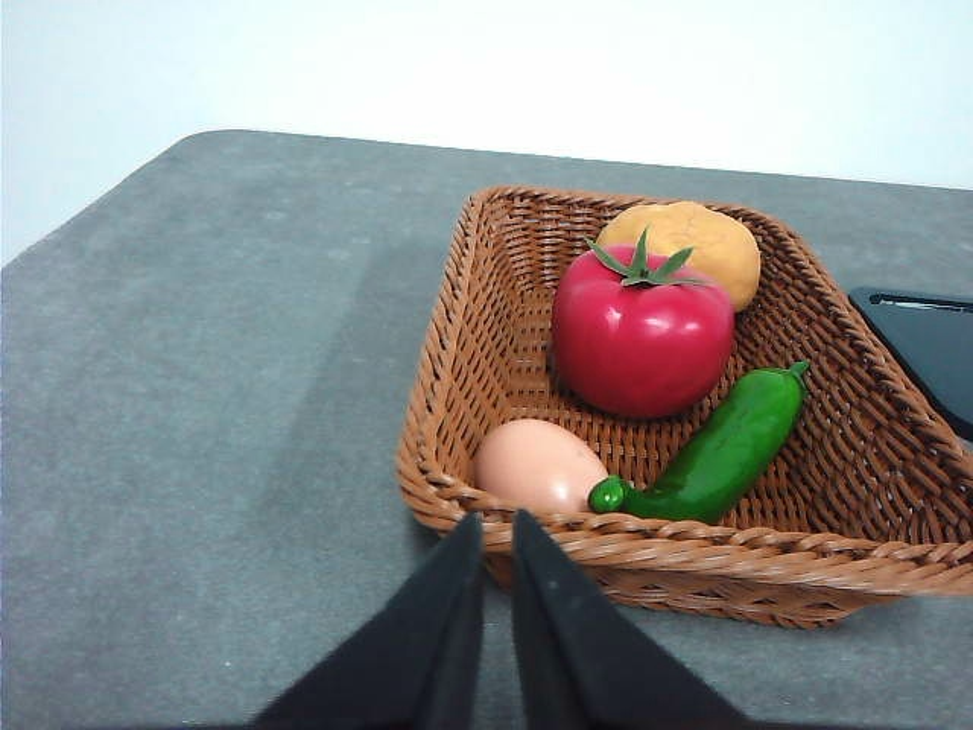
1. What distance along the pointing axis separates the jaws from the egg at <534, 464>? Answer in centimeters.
10.9cm.
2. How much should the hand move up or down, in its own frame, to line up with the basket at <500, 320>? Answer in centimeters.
Down 3.4cm.
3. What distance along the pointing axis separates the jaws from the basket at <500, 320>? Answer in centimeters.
24.6cm.
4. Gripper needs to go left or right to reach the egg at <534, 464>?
Right.
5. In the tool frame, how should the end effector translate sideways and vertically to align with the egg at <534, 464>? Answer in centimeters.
Right 1.2cm / down 4.6cm.
